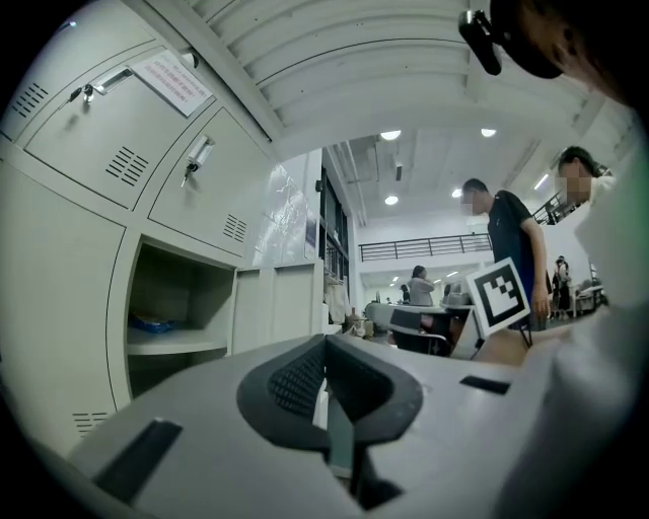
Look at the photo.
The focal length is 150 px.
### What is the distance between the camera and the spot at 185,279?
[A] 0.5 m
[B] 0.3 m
[A]

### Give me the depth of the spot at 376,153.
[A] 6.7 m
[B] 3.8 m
[B]

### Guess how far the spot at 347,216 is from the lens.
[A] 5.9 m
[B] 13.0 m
[A]

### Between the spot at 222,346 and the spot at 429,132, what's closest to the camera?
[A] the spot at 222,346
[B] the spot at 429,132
[A]

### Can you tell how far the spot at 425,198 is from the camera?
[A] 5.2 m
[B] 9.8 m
[A]

